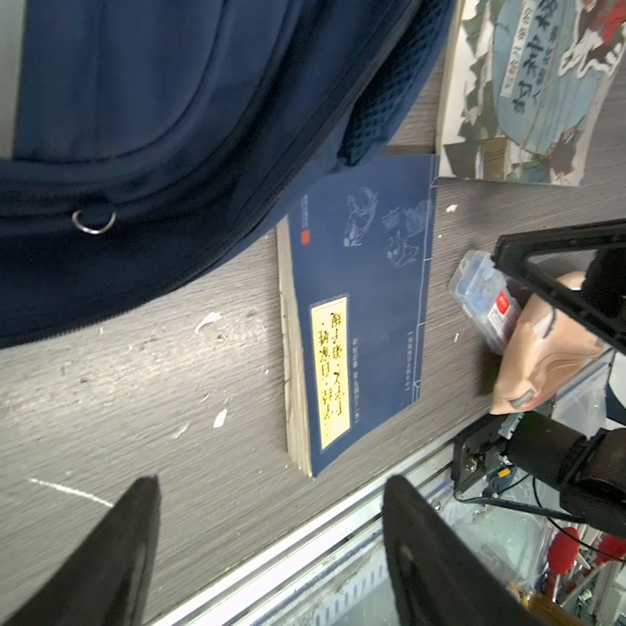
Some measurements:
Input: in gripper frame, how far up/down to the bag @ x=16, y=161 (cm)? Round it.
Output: You'd move 8 cm up.
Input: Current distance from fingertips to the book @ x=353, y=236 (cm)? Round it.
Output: I estimate 16 cm.
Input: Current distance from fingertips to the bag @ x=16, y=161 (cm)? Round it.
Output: I estimate 12 cm.
